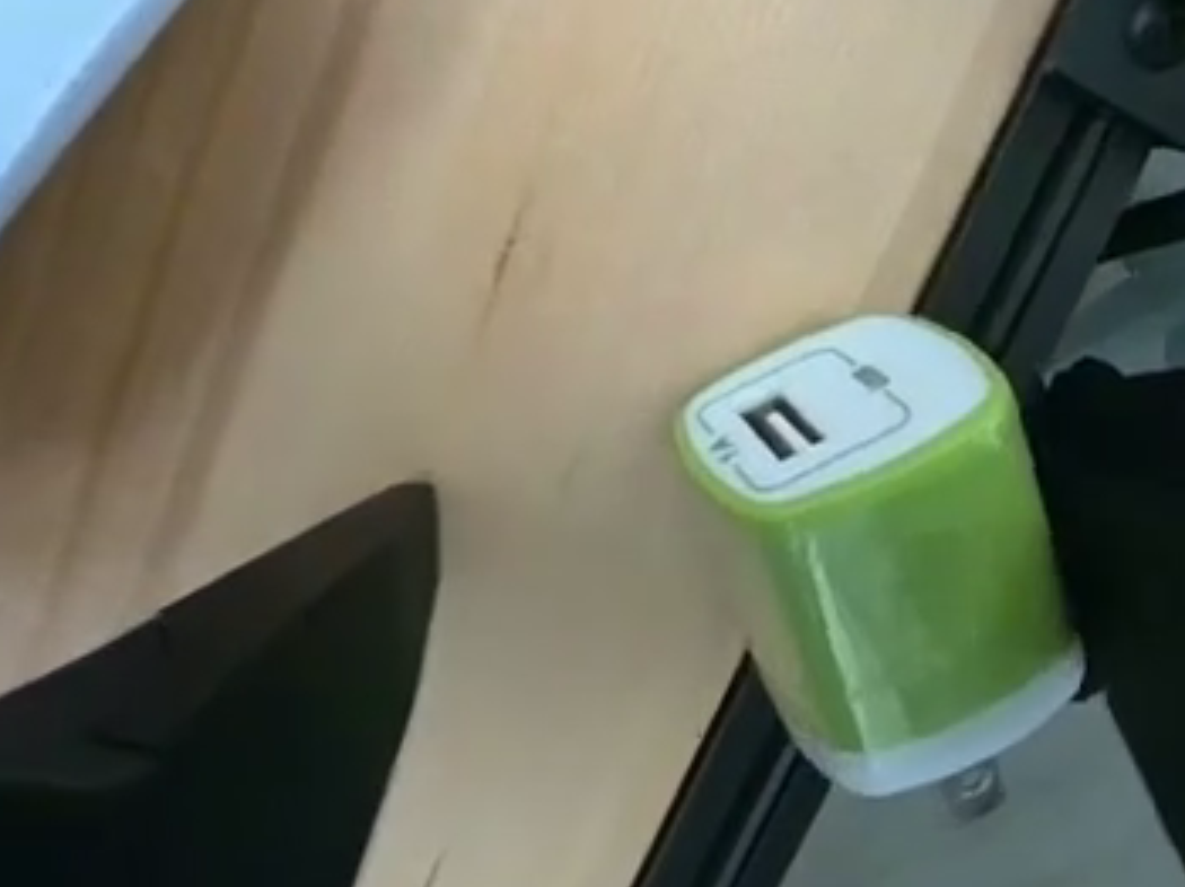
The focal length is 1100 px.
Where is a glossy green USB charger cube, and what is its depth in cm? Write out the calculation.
Position in the image: (878, 556)
Opposite edges: (810, 332), (974, 762)
Size in pixels = √((974 − 810)² + (762 − 332)²) = 460 px
True size ≈ 4.2 cm
Depth = focal length × true size ÷ size in pixels = 1100 × 4.2 ÷ 460 = 10.0 cm
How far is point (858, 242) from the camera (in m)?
0.111
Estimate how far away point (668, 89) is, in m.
0.100
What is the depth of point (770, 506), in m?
0.092
